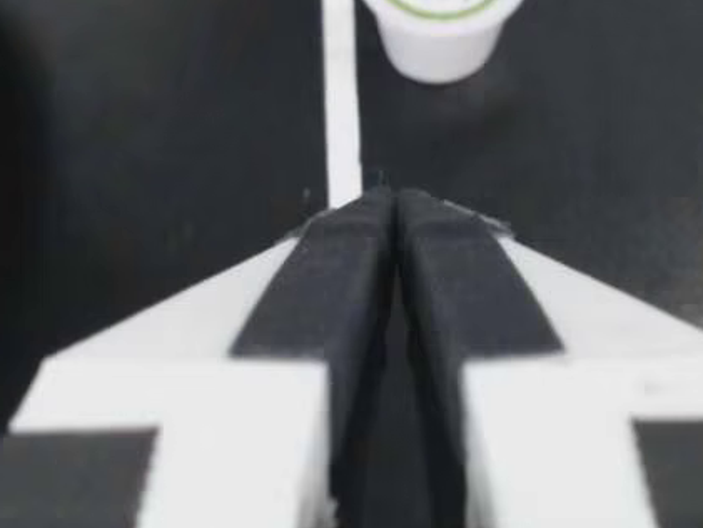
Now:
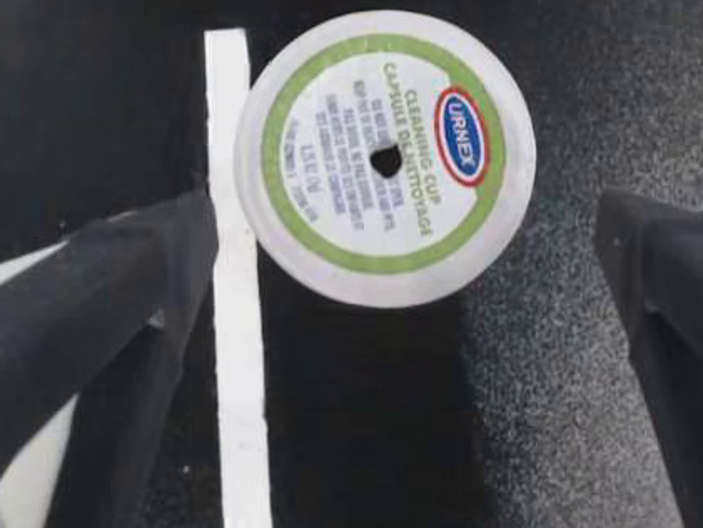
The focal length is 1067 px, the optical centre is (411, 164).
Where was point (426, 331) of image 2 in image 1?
[464, 113]
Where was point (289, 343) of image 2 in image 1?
[374, 119]
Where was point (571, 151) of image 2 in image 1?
[559, 8]
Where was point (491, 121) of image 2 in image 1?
out of view
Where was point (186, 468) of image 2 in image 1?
[305, 192]
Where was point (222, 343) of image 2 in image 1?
[331, 117]
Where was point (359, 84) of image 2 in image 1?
out of view
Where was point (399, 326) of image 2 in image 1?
[446, 110]
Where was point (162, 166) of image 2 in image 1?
[294, 12]
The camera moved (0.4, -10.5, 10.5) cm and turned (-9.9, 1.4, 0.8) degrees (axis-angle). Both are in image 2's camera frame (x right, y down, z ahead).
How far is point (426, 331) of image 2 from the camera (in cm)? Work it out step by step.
Same point in image 1: (464, 113)
Lens distortion: small
Corrected for the turn = (464, 113) rotated by (9.9, -1.4, -0.8) degrees = (437, -76)
Disparity in y = -76 - 331 = -407 px
Pixels from centre = -76 - 164 = -240 px
Depth = (focal length * move down - pixels from centre * move ahead) / disparity = (1067 * (-10.5) - (-240) * 10.5) / (-407) = (-11203.5 - (-2520)) / (-407) = -8683.5 / (-407) = 21.3 cm
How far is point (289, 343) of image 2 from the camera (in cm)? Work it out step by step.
Same point in image 1: (374, 119)
Lens distortion: small
Corrected for the turn = (374, 119) rotated by (9.9, -1.4, -0.8) degrees = (345, -68)
Disparity in y = -68 - 343 = -411 px
Pixels from centre = -68 - 164 = -232 px
Depth = (focal length * move down - pixels from centre * move ahead) / disparity = (1067 * (-10.5) - (-232) * 10.5) / (-411) = (-11203.5 - (-2436)) / (-411) = -8767.5 / (-411) = 21.3 cm
